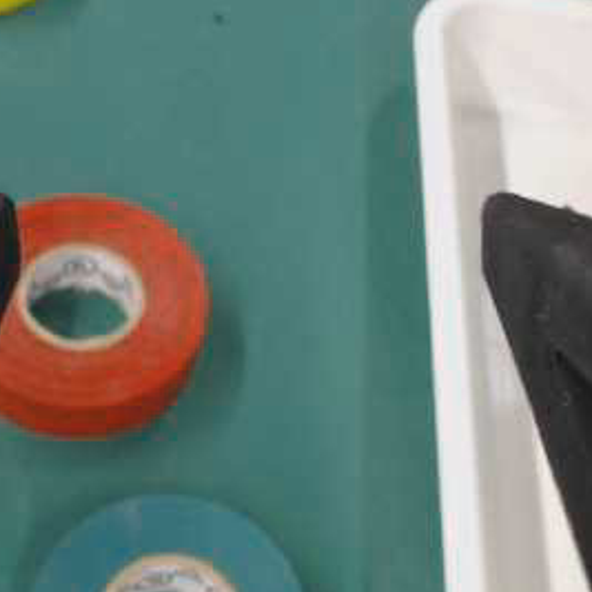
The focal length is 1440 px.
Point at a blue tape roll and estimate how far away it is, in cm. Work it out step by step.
Pixel: (147, 546)
Endpoints: (40, 572), (290, 569)
Span in pixels = √((290 - 40)² + (572 - 569)²) = 250 px
Actual span ≈ 6.3 cm
Distance = focal length · actual span / span in pixels = 1440 · 6.3 / 250 = 36.3 cm
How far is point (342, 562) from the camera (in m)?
0.384
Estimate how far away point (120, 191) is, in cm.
44.4
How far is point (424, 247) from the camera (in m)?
0.455
